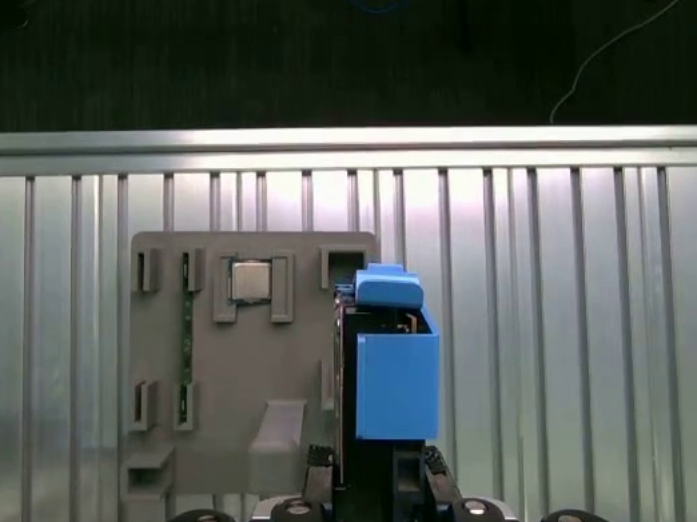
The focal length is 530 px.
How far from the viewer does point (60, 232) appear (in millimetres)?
444

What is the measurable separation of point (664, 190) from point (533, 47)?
96.8cm

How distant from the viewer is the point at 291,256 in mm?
438

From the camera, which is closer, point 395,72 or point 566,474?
point 566,474

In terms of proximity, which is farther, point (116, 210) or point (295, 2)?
point (295, 2)

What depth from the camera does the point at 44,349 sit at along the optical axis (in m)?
0.44

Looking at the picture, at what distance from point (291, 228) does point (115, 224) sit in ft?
0.49

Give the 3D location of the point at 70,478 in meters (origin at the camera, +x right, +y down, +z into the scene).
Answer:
(-0.233, 0.182, 0.441)

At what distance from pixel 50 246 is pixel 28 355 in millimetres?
93

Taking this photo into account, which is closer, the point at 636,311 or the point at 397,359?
the point at 397,359

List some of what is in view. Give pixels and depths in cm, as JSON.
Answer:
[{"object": "small square chip", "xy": [253, 282], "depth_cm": 43.5}, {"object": "grey fixture", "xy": [253, 373], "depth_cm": 44.2}, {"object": "disk", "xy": [394, 378], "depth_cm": 12.5}, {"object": "table", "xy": [585, 319], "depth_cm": 46.3}]

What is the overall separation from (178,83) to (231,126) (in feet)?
0.54

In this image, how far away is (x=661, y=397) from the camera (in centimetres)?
46.4

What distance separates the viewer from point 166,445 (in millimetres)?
434

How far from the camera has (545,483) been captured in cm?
45.9

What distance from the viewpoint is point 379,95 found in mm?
1267

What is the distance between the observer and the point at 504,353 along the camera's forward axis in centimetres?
45.9

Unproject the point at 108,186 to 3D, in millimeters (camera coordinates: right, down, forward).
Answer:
(-205, -64, 447)
